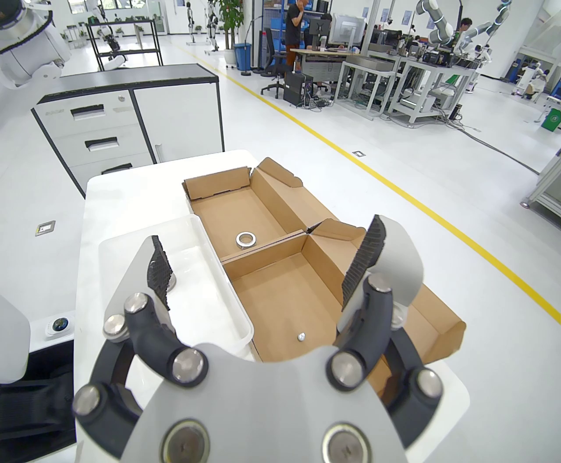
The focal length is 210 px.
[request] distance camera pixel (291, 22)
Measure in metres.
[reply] Somewhere near 3.494 m.
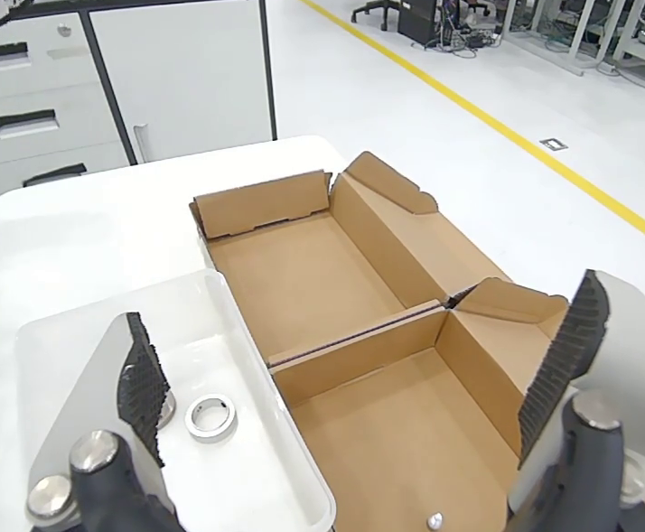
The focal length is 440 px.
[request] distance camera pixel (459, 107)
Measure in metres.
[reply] Somewhere near 2.663 m.
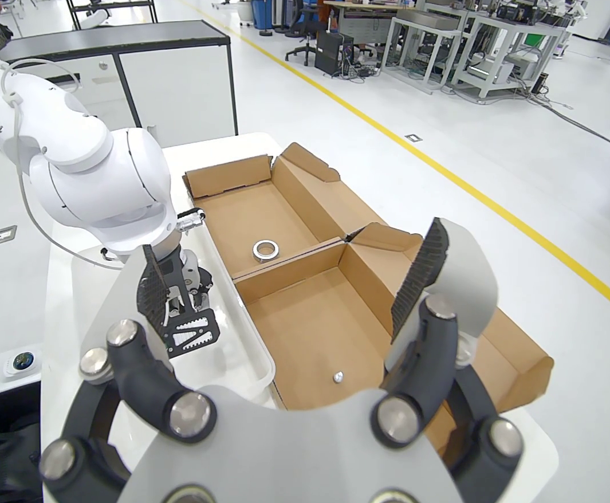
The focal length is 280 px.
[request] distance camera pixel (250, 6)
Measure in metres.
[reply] Somewhere near 4.867 m.
